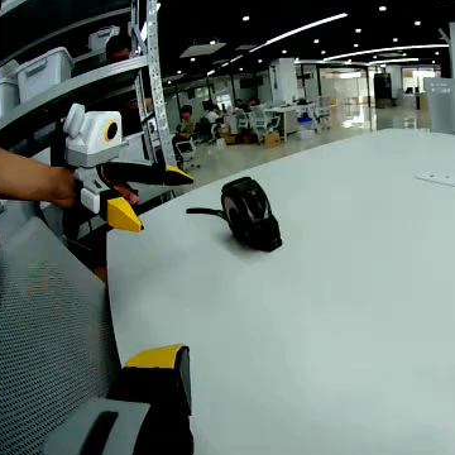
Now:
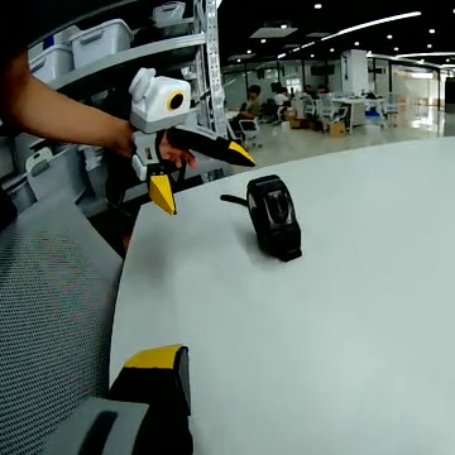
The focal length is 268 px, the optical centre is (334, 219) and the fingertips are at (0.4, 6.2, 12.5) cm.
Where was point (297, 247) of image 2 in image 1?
[278, 237]
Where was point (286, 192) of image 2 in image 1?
[260, 190]
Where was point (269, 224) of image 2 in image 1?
[251, 219]
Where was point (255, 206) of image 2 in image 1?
[234, 206]
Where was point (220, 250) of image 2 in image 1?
[202, 253]
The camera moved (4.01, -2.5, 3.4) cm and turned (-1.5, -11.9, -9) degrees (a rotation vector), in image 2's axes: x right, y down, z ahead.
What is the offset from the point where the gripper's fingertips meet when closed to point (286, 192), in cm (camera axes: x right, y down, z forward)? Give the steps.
Match in image 1: (260, 190)
Lens distortion: small
Without the rotation = (260, 190) rotated by (1.5, 11.9, 9) degrees = (323, 177)
Disparity in x = 323 − 286 = 37 px
Pixels from centre = 323 − 334 = -11 px
Depth = (focal length × move right − pixels from centre × move ahead) ÷ disparity = (268 × 4.01 − (-11) × 3.4) ÷ 37 = (1074.68 − (-37.4)) ÷ 37 = 1112.08 ÷ 37 = 30.1 cm
Right of the camera = (x − centre x) × depth ÷ focal length = (286 − 334) × 30.1 ÷ 268 = -5.4 cm
Down from the camera = (y − centre y) × depth ÷ focal length = (192 − 219) × 30.1 ÷ 268 = -3.0 cm
From the fingertips = (right, down, depth) − fingertips = (-5.4, -3.0, 30.1) − (0.4, 6.2, 12.5) = (-5.8, -9.2, 17.6) cm
Would the fingertips close on that exact spot? no
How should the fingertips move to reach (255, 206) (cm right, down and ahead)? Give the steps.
Match in image 1: (234, 206)
Lens distortion: too large to triangulate
Estimated depth ≈ 31.9 cm
Right of the camera ≈ -9.6 cm
Down from the camera ≈ -1.6 cm
From the fingertips = (right, down, depth) − fingertips = (-9.6, -1.6, 31.9) − (0.4, 6.2, 12.5) = (-10.0, -7.8, 19.4) cm
Would the fingertips close on that exact spot? no
